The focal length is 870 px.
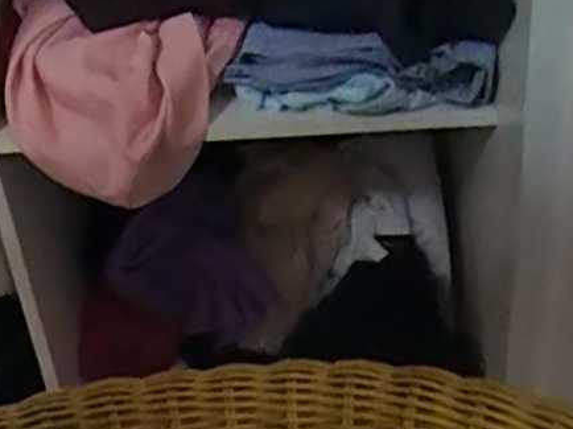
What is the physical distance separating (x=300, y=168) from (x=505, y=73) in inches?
15.55

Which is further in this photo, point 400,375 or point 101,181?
point 101,181

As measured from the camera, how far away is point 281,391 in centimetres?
45.3

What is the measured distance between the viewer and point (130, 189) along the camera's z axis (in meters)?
0.873

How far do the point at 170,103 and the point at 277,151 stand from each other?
36.6 cm

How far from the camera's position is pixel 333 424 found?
0.433 meters

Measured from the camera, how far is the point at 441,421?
0.413m

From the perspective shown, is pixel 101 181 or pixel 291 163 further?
pixel 291 163

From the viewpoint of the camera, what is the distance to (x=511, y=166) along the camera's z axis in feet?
3.151

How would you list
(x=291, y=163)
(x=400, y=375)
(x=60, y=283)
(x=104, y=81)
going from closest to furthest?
(x=400, y=375) < (x=104, y=81) < (x=60, y=283) < (x=291, y=163)

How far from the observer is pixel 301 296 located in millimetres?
1246

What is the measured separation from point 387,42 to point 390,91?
0.047 metres

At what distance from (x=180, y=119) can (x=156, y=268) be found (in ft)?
1.101

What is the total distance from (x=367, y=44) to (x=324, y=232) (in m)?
0.411

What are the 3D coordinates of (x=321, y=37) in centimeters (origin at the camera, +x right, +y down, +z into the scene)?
(3.5, -17.9, 87.3)

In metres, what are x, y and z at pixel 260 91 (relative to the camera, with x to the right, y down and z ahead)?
(-0.027, -0.128, 0.902)

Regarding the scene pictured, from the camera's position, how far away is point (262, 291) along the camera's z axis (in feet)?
3.641

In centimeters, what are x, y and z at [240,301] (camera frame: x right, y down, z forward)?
(-5.8, 11.2, 112.0)

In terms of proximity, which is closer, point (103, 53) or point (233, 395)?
point (233, 395)

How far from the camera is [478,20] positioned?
0.871m

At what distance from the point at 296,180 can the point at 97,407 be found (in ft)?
2.477

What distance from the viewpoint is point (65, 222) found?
1.117 meters

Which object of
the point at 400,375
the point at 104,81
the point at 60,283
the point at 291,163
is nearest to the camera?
the point at 400,375
